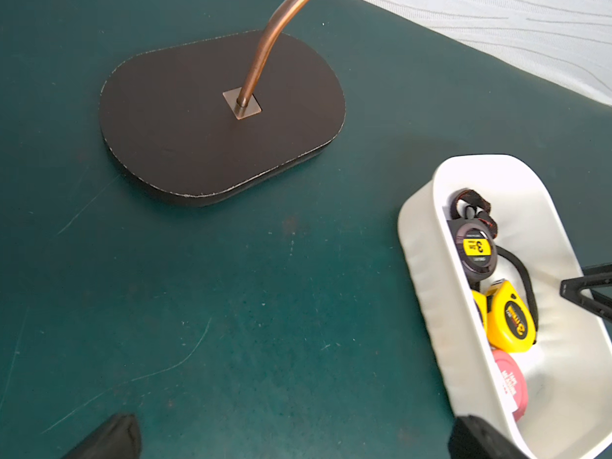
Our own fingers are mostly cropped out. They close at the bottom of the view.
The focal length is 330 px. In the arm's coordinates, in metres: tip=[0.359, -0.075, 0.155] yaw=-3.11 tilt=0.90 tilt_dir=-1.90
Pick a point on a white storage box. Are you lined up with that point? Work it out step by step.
White storage box: at (575, 415)
Going straight down, the gripper lands at: (212, 404)
Offset right in the image ≈ 0.312 m
Offset up in the image ≈ -0.018 m
Image right, in the arm's axes = (cos(yaw), sin(yaw)) = (cos(-3.11), sin(-3.11)) = (-1.000, -0.032)
Image up, in the arm's axes = (-sin(yaw), cos(yaw)) = (0.032, -1.000)
Move = offset right × image right + offset up × image up = 0.312 × (-1.000, -0.032) + (-0.018) × (0.032, -1.000) = (-0.313, 0.008) m
New position = tip + move = (0.359, -0.075) + (-0.313, 0.008) = (0.046, -0.067) m
Distance to move = √((-0.313)² + 0.008²) = 0.313 m
Lined up (within 0.02 m)? 0.313 ≥ 0.02, so no
